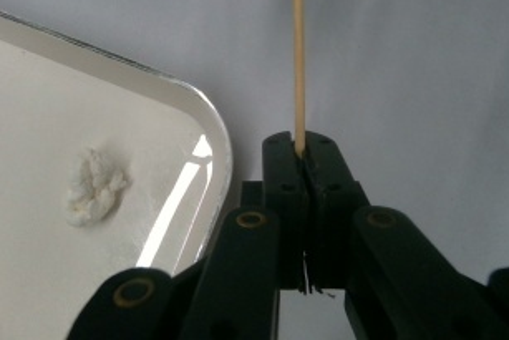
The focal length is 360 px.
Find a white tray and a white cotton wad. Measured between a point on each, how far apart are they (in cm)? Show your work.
White tray: at (40, 95), depth ~ 14.2 cm
White cotton wad: at (96, 181), depth ~ 12.7 cm
Difference in the image plane ~ 4.4 cm
Depth difference = 14.2 - 12.7 = 1.5 cm
Total distance = sqrt(difference in the image plane**2 + depth difference**2) = sqrt(4.4**2 + 1.5**2) = 4.6 cm
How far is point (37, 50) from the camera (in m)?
0.140
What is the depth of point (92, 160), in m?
0.128
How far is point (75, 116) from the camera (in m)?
0.140
